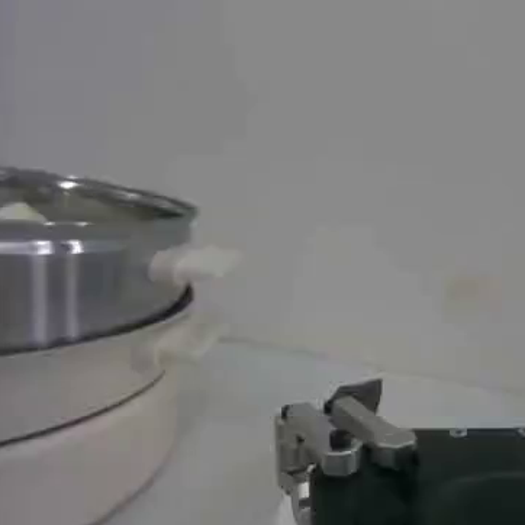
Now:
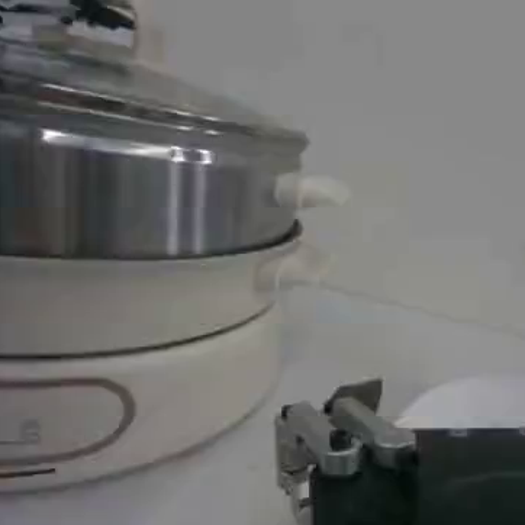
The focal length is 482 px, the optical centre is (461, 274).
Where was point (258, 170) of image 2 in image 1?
[134, 251]
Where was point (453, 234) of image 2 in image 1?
[373, 283]
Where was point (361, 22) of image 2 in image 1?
[272, 85]
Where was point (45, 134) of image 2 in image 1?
out of view
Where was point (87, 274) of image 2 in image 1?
out of view
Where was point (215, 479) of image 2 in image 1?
out of view
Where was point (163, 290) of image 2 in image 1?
[30, 380]
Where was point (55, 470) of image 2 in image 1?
out of view
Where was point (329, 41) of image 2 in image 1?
[242, 103]
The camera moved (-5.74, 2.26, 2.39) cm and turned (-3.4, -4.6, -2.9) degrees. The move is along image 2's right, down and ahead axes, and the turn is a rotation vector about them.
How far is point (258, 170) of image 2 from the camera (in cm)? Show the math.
Same point in image 1: (134, 251)
Lens distortion: small
With the camera's turn undone = (134, 251) rotated by (3.4, 4.6, 2.9) degrees = (188, 209)
Disparity in x = 188 − 258 = -70 px
Pixels from centre = 188 − 461 = -273 px
Depth = (focal length × move right − pixels from centre × move ahead) / disparity = (482 × (-5.74) − (-273) × 2.39) / (-70) = (-2766.68 − (-652.47)) / (-70) = -2114.21 / (-70) = 30.2 cm
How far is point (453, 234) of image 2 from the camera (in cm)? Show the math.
Same point in image 1: (373, 283)
Lens distortion: small
With the camera's turn undone = (373, 283) rotated by (3.4, 4.6, 2.9) degrees = (413, 251)
Disparity in x = 413 − 453 = -40 px
Pixels from centre = 413 − 461 = -48 px
Depth = (focal length × move right − pixels from centre × move ahead) / disparity = (482 × (-5.74) − (-48) × 2.39) / (-40) = (-2766.68 − (-114.72)) / (-40) = -2651.96 / (-40) = 66.3 cm
